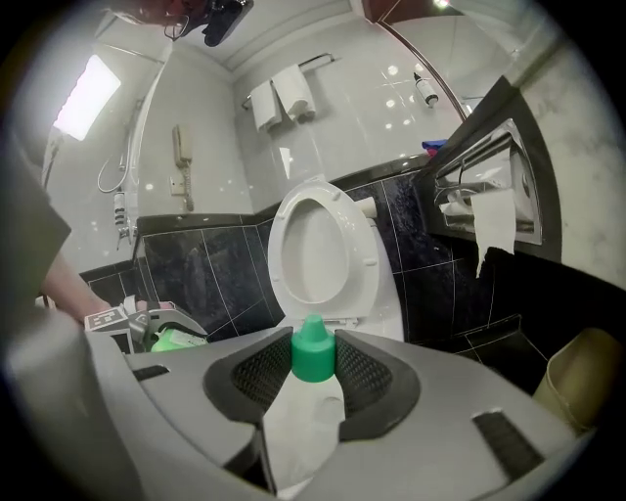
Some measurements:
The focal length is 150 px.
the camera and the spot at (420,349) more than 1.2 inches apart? Yes
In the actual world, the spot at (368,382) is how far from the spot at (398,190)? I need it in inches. 25.8 inches
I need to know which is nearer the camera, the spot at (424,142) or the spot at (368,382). The spot at (368,382)
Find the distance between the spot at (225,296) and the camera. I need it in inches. 22.1 inches
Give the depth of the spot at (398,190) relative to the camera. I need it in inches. 21.1 inches
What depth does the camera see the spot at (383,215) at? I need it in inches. 22.7 inches
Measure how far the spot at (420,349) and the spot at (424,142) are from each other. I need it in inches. 21.6 inches
